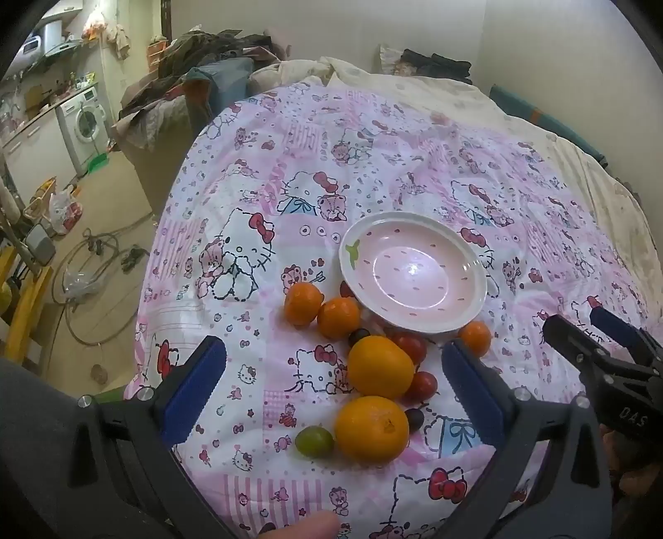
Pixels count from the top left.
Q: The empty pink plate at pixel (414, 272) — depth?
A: ~33.1 centimetres
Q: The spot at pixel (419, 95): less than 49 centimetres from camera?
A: no
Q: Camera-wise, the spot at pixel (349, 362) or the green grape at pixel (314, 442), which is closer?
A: the green grape at pixel (314, 442)
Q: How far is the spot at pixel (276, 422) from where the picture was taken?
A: ~18.8 centimetres
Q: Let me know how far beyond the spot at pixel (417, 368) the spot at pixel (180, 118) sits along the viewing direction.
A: ~30.0 centimetres
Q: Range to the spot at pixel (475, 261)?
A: ~31.8 centimetres
